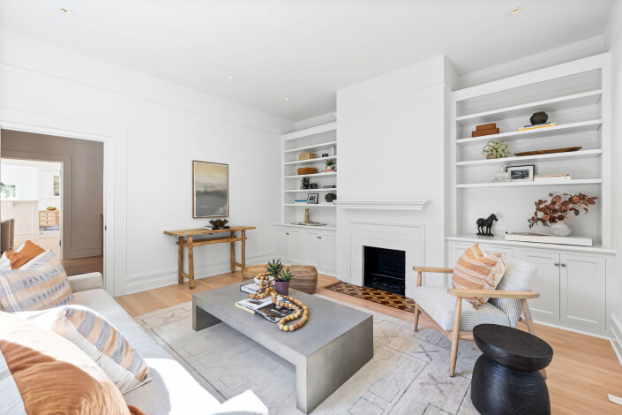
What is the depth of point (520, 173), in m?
3.15
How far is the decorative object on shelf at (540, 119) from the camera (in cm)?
298.2
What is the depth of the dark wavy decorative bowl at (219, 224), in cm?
442.6
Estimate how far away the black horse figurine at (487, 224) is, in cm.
335.5
